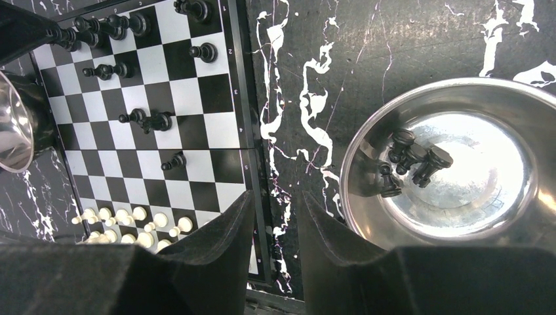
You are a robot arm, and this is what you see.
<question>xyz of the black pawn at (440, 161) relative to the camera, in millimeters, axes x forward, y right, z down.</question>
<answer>[189, 109, 0]</answer>
